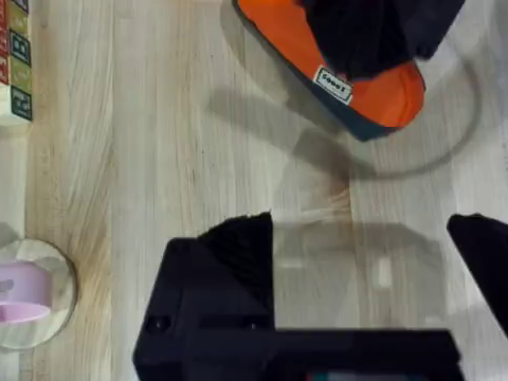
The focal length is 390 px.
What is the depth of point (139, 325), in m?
0.356
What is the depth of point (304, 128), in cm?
36.5
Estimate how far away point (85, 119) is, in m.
0.389
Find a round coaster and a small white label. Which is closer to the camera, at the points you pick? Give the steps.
Round coaster: pixel (13, 337), depth ≈ 35.9 cm
Small white label: pixel (330, 83), depth ≈ 32.3 cm
Comparison: 32.3 < 35.9
Answer: small white label
